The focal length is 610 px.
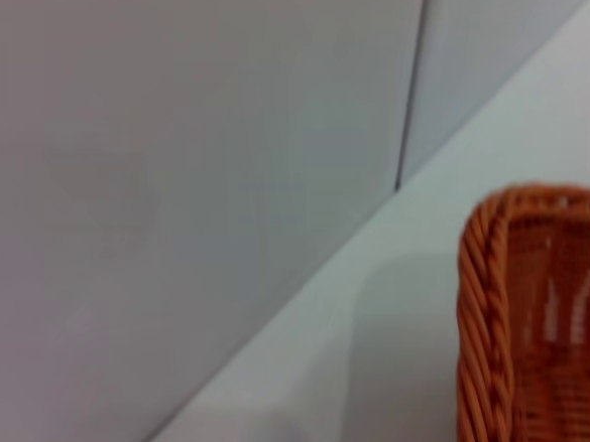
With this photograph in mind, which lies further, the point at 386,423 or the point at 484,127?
the point at 484,127

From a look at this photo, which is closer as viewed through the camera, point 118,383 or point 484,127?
point 118,383

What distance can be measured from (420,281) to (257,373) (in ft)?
0.322

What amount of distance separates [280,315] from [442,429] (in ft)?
0.313

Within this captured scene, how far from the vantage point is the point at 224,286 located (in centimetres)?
26.6

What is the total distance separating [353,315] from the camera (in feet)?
1.036

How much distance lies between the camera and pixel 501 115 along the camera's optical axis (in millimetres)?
397

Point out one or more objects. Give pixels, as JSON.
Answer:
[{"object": "orange basket", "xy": [489, 310]}]

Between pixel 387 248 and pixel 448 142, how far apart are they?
9.1 cm

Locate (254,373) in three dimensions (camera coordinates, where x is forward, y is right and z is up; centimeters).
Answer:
(30.1, -2.0, -7.5)

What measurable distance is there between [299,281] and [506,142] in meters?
0.164

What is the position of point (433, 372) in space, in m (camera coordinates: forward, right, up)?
(0.297, 0.066, -0.073)

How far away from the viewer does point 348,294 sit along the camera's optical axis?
0.324 metres

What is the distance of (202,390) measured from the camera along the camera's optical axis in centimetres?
29.9

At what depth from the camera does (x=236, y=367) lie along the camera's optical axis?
30.4 centimetres

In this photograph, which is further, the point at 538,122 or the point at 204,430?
the point at 538,122

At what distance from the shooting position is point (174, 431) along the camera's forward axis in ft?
0.936

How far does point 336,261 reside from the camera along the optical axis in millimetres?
338
